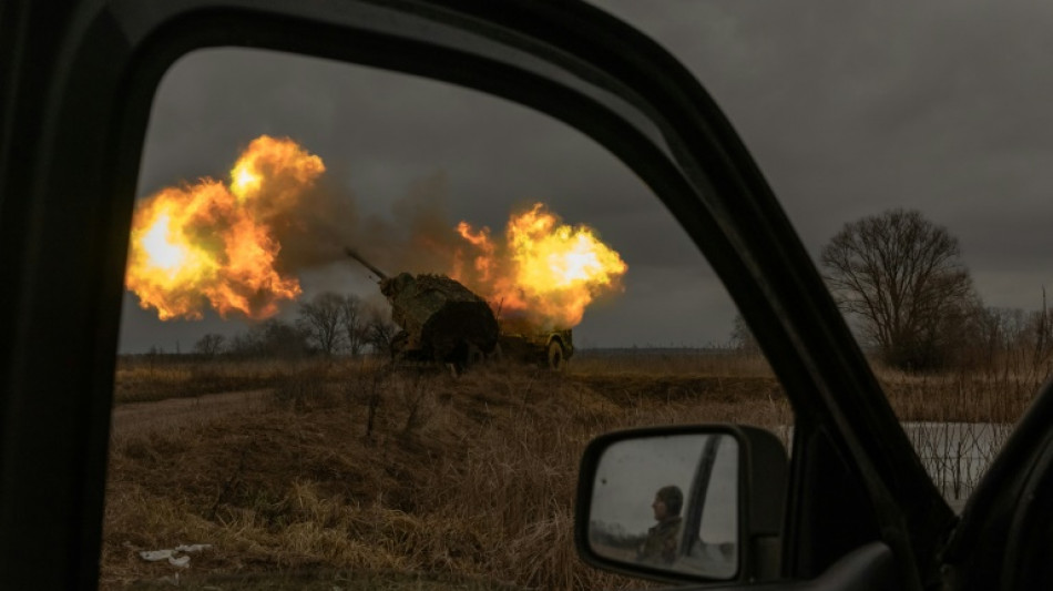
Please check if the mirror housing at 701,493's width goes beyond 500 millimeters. no
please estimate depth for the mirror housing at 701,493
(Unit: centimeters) 167.0
